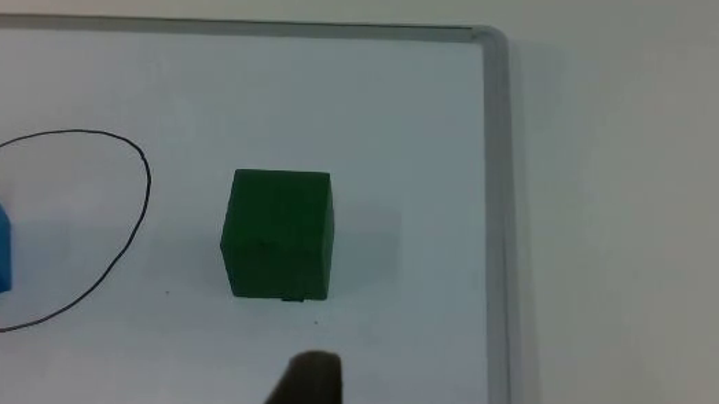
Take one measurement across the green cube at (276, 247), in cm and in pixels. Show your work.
Real size ≈ 6.7 cm
Edges: (274, 299), (280, 170)
Size in the image = √((280 − 274)² + (299 − 170)²) = 129 px
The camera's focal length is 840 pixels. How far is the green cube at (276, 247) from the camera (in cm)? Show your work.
Depth = focal length × real size ÷ size in the image = 840 × 6.7 ÷ 129 = 43.6 cm
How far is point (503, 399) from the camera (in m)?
0.399
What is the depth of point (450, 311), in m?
0.432
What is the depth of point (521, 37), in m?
0.576
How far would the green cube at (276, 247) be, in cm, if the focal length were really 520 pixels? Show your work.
Depth = focal length × real size ÷ size in the image = 520 × 6.7 ÷ 129 = 27.0 cm
